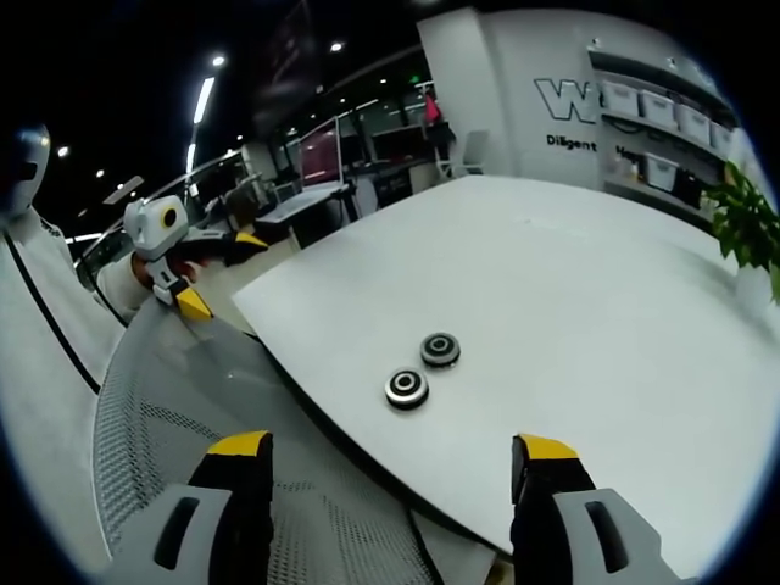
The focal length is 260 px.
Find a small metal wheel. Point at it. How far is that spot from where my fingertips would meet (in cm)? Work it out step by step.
Where the fingertips would meet: at (401, 426), depth ≈ 12.5 cm
Small metal wheel: at (405, 389), depth ≈ 23.4 cm
Ahead = object depth − fingertip depth = 23.4 − 12.5 = 10.9 cm
Right of the fingertips ≈ 0.7 cm
Down from the fingertips ≈ 1.4 cm
Distance = √(ahead² + right² + down²) = √(10.9² + 0.7² + 1.4²) = 11.0 cm
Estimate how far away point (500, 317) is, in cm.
30.9
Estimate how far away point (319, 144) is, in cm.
73.2
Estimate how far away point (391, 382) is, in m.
0.244
